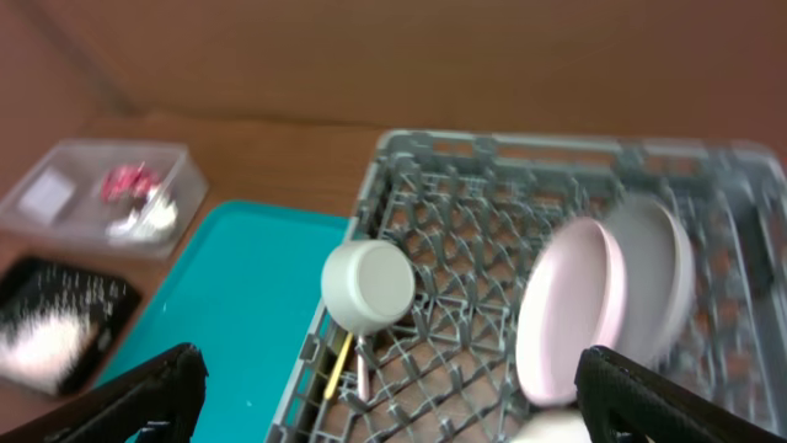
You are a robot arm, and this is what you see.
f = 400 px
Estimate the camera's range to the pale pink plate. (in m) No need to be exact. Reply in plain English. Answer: Measured from the camera, the pale pink plate is 0.43 m away.
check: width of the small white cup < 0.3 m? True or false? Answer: true
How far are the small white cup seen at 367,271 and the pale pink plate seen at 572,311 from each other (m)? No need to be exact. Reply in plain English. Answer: A string stretched from the small white cup seen at 367,271 to the pale pink plate seen at 572,311 would measure 0.23 m.
